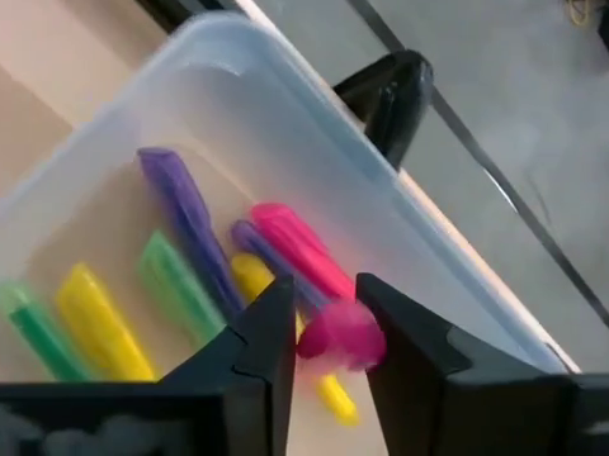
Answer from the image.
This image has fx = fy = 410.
For this image, is the camera closer to the surface at <180, 48> or not, when compared with the surface at <211, 138>? (yes/no)
Answer: Yes
How far off is the surface at <381, 51> from whoever took this picture, in centimetres?
Answer: 146.5 cm
Tell me the distance between the camera and the surface at <78, 262>. Use centimetres.
Answer: 13.1 cm
What depth does the camera see the surface at <116, 179> at, in centimetres?
Answer: 14.0 cm
How far is the surface at <300, 294> from me, looking through this camera, in centimetres?
Answer: 15.4 cm
For this image, determine the depth of the surface at <169, 196>. Use centimetres.
Answer: 14.3 cm
